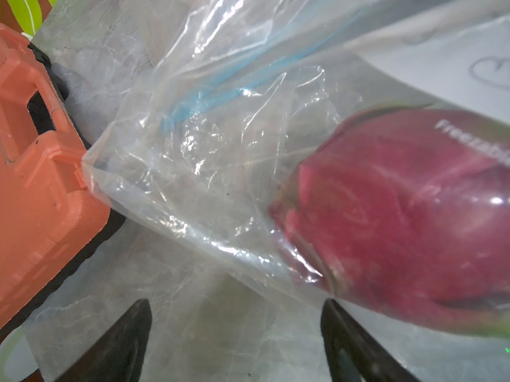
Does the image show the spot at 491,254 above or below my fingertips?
above
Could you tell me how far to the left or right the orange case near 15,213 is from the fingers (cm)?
18.3cm to the left
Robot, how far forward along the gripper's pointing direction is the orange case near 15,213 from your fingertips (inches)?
3.6in
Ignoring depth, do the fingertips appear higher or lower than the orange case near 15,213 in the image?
lower
